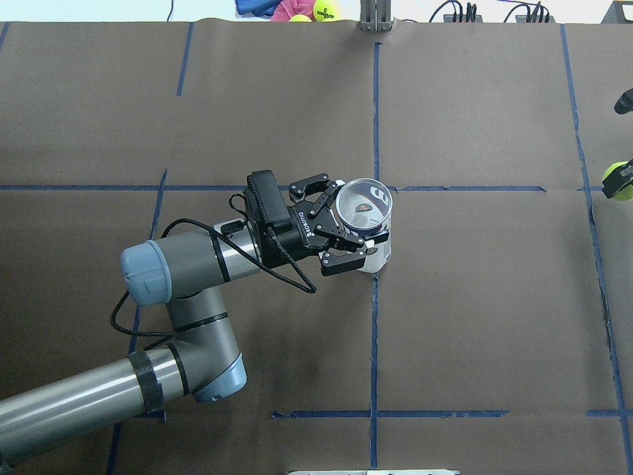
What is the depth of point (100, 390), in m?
0.572
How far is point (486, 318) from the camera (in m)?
0.815
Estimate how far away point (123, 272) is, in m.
0.546
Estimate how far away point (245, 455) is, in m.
0.733
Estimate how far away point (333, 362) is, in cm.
78.4
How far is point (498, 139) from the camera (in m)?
0.939
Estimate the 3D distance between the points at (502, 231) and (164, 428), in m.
0.648
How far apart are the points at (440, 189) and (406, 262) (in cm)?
15.7
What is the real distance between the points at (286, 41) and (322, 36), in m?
0.076
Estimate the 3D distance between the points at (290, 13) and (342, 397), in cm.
91.1
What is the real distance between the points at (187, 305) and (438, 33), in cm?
76.2
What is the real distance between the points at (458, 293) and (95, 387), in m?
0.544
